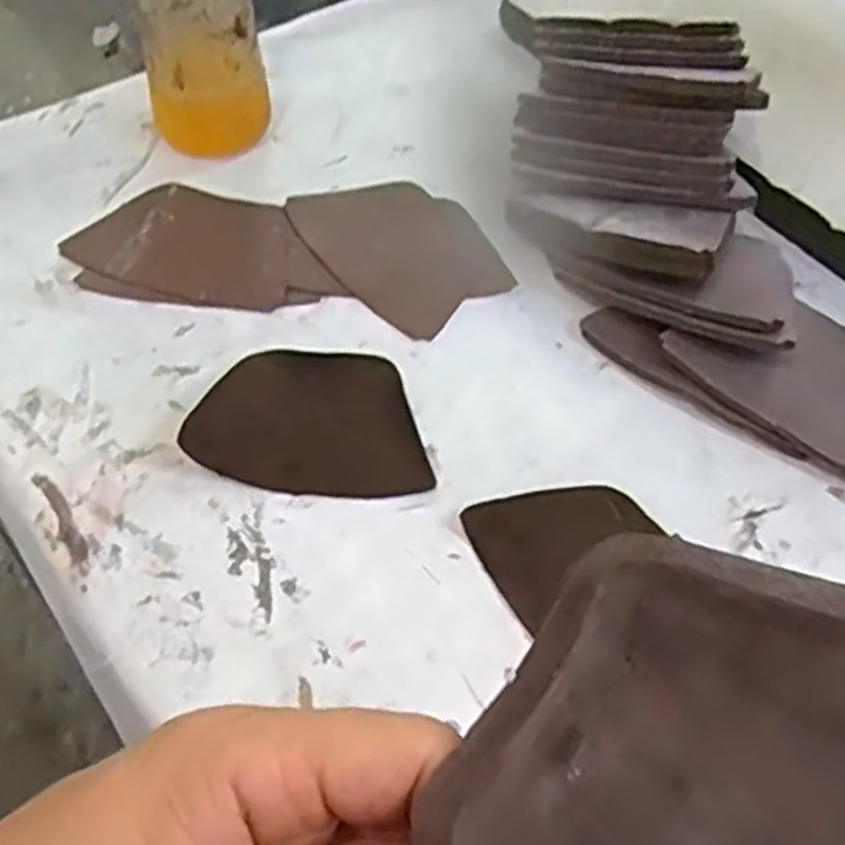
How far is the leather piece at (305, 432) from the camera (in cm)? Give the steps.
Edges: (176, 439), (426, 452)
True size ≈ 11.1 cm
Apparent size = √((426 - 176)² + (452 - 439)²) = 250 px
Focal length ≈ 890 px
Depth = focal length × true size / apparent size = 890 × 11.1 / 250 = 39.5 cm
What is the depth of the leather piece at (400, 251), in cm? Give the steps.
Edges: (302, 196), (429, 339)
True size ≈ 10.2 cm
Apparent size = √((429 - 302)² + (339 - 196)²) = 191 px
Depth = focal length × true size / apparent size = 890 × 10.2 / 191 = 47.5 cm
